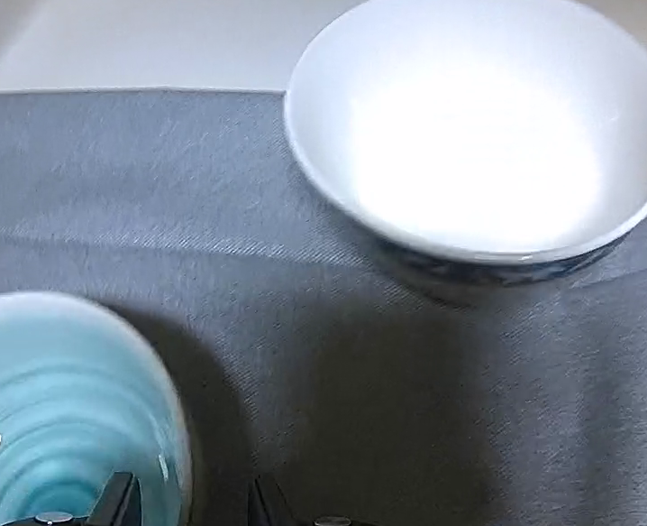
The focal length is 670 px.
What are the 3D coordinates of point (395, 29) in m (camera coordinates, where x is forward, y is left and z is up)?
(0.217, -0.026, 0.078)

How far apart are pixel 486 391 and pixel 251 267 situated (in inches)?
3.59

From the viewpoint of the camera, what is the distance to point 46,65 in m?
0.340

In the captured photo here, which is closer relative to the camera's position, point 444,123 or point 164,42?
point 444,123

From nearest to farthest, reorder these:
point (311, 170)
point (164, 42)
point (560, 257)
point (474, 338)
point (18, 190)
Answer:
point (560, 257), point (311, 170), point (474, 338), point (18, 190), point (164, 42)

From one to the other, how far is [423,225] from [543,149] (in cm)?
5.0

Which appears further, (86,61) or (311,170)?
(86,61)

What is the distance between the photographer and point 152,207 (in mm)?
258

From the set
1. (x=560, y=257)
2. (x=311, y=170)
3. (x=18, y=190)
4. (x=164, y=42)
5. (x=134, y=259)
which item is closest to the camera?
(x=560, y=257)

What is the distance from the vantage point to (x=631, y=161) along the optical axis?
18.3cm

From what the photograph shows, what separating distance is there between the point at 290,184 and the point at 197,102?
6.7 centimetres

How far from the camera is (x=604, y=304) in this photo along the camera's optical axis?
8.04 inches

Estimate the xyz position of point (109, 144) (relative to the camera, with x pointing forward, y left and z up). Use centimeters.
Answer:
(28.0, 9.1, 5.3)

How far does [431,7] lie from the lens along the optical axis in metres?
0.218

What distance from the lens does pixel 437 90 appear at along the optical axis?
0.225m

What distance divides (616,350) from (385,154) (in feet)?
0.319

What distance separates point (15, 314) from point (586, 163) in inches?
7.06

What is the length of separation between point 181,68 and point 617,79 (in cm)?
20.2

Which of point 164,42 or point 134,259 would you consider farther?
point 164,42

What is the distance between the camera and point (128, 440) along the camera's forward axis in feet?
0.545

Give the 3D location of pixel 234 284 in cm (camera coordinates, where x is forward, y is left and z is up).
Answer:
(23.3, 3.1, -0.7)

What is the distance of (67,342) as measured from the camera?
16.6cm

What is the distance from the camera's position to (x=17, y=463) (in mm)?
172
